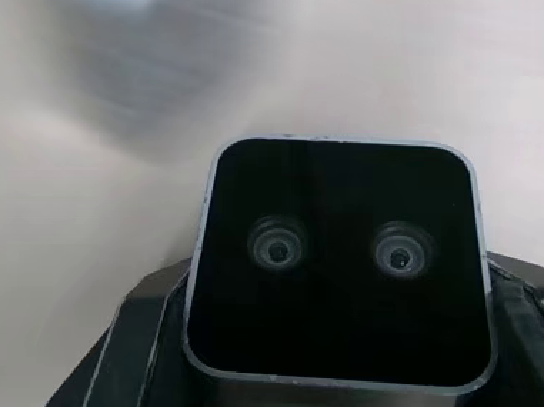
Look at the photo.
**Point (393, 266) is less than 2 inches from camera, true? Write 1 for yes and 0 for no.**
0

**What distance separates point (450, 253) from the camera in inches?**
3.2

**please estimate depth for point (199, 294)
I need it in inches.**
3.1

